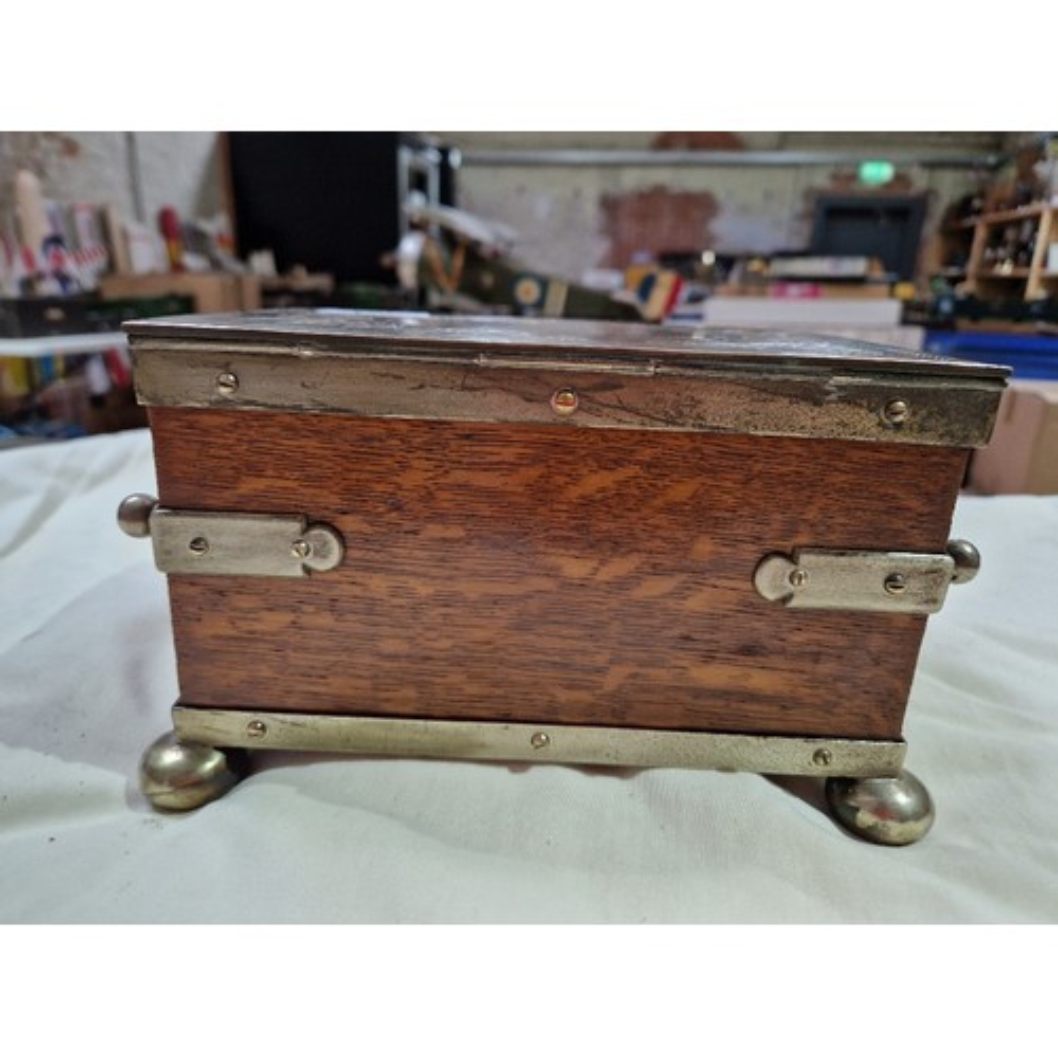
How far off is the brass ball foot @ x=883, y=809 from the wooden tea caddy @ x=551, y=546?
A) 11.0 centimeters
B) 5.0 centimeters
A) 11.0 centimeters
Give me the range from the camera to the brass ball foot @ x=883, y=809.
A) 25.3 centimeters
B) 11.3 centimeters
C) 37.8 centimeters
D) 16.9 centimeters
A) 25.3 centimeters
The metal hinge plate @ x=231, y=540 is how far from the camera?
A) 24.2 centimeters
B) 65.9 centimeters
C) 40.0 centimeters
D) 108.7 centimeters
A) 24.2 centimeters
